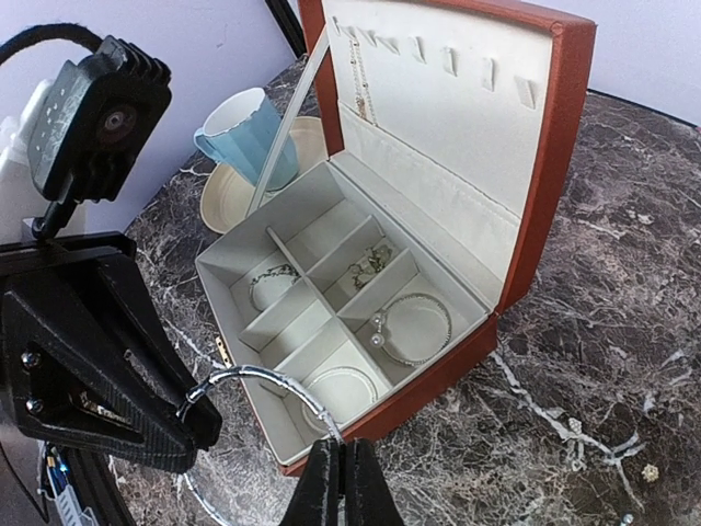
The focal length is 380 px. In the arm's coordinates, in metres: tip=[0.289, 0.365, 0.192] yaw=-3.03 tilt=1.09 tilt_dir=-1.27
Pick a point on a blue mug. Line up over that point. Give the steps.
Blue mug: pixel (237, 134)
Where the gripper would land: (432, 474)
Offset right in the picture ≈ -0.141 m
Offset up in the picture ≈ 0.308 m
Picture right, in the arm's axes = (cos(yaw), sin(yaw)) = (cos(-3.03), sin(-3.03)) = (-0.994, -0.111)
Picture up, in the arm's axes = (-sin(yaw), cos(yaw)) = (0.111, -0.994)
Move = offset right · picture right + offset up · picture up = -0.141 · (-0.994, -0.111) + 0.308 · (0.111, -0.994) = (0.174, -0.291) m
Goal = tip + move = (0.289, 0.365) + (0.174, -0.291) = (0.463, 0.074) m
Length of the move = √(0.174² + (-0.291)²) = 0.339 m
Lined up already (within 0.02 m)? 0.339 ≥ 0.02, so no
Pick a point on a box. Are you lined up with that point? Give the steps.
Box: pixel (451, 99)
Where the gripper would land: (432, 474)
Offset right in the picture ≈ 0.059 m
Offset up in the picture ≈ 0.171 m
Picture right, in the arm's axes = (cos(yaw), sin(yaw)) = (cos(-3.03), sin(-3.03)) = (-0.994, -0.111)
Picture up, in the arm's axes = (-sin(yaw), cos(yaw)) = (0.111, -0.994)
Move = offset right · picture right + offset up · picture up = 0.059 · (-0.994, -0.111) + 0.171 · (0.111, -0.994) = (-0.040, -0.177) m
Goal = tip + move = (0.289, 0.365) + (-0.040, -0.177) = (0.249, 0.188) m
Length of the move = √((-0.040)² + (-0.177)²) = 0.181 m
Lined up (within 0.02 m)? 0.181 ≥ 0.02, so no
